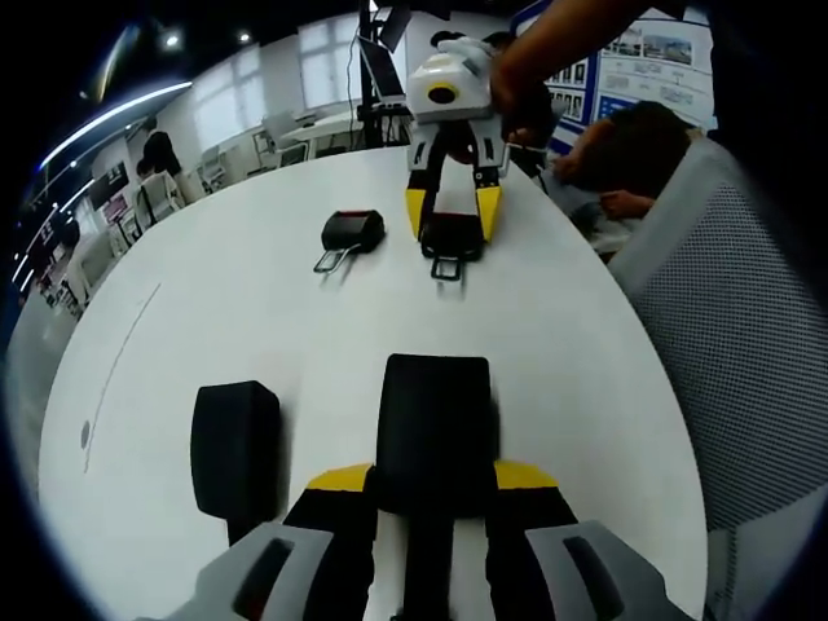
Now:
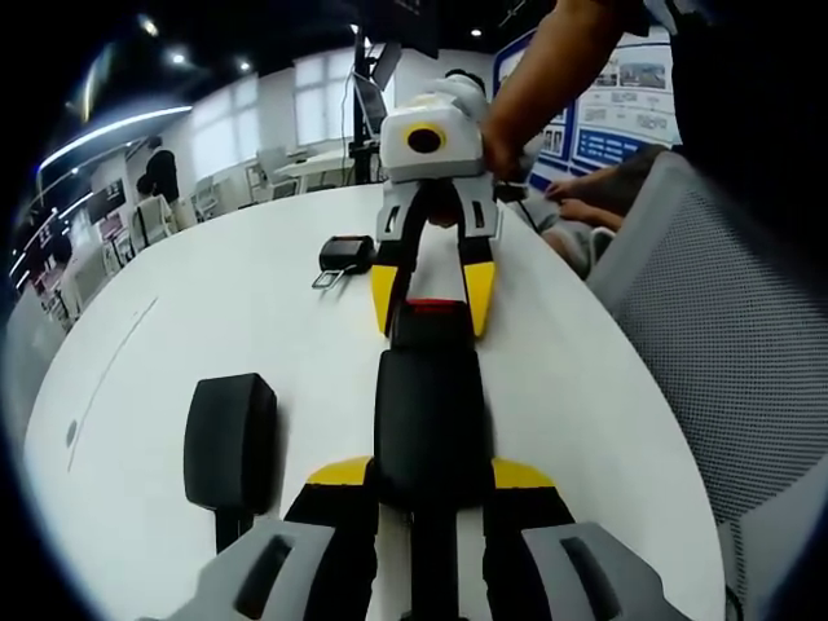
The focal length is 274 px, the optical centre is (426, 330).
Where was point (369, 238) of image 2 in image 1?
[375, 213]
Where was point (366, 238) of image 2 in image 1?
[373, 213]
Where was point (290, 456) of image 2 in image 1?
[294, 464]
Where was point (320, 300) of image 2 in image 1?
[322, 286]
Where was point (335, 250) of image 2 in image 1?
[339, 227]
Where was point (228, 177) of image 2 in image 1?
[234, 145]
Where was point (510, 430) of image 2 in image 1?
[517, 438]
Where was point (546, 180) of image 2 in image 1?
[566, 144]
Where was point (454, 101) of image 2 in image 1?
[465, 62]
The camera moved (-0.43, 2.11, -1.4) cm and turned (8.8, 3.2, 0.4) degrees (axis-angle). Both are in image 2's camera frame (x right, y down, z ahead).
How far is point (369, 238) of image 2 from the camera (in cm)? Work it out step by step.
Same point in image 1: (375, 213)
Lens distortion: too large to triangulate
Depth by eye ≈ 25.6 cm
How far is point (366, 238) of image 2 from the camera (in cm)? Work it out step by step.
Same point in image 1: (373, 213)
Lens distortion: too large to triangulate
Depth by eye ≈ 25.3 cm
